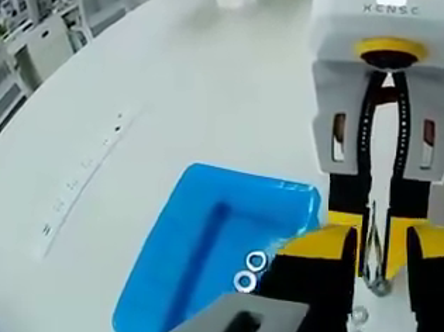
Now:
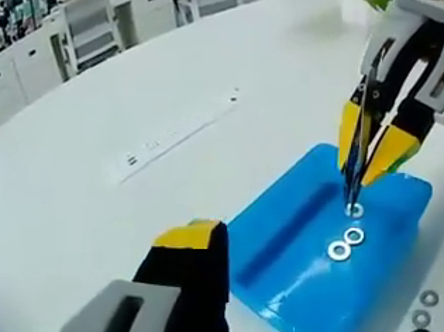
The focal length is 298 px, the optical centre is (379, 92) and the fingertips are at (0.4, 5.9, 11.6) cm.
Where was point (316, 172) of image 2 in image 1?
[198, 198]
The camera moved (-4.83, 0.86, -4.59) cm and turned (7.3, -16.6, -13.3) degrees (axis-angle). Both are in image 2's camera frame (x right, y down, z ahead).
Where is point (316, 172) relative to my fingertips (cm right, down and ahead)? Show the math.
Match in image 1: (198, 198)
Lens distortion: too large to triangulate
Depth by eye ≈ 28.5 cm
Right of the camera ≈ -6.3 cm
Down from the camera ≈ 8.0 cm
Offset = (right, down, depth) − fingertips = (-6.3, 8.0, 28.5) − (0.4, 5.9, 11.6) = (-6.7, 2.1, 16.9) cm
Between the fingers? no
